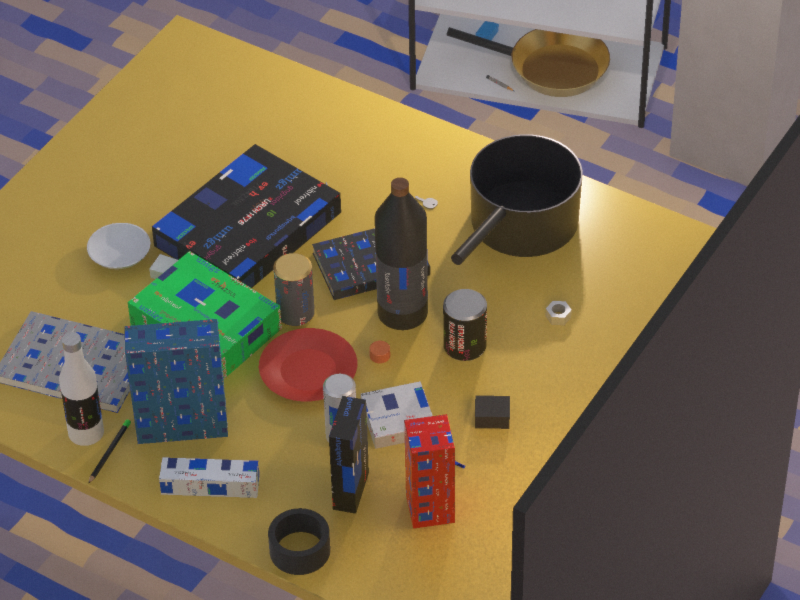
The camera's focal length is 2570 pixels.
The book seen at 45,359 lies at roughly 14.5 feet from the camera.
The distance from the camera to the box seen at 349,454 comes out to 13.4 feet.
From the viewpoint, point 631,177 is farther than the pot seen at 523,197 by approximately 4.5 feet.
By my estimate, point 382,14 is 21.2 feet from the camera.
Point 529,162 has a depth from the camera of 15.3 feet.
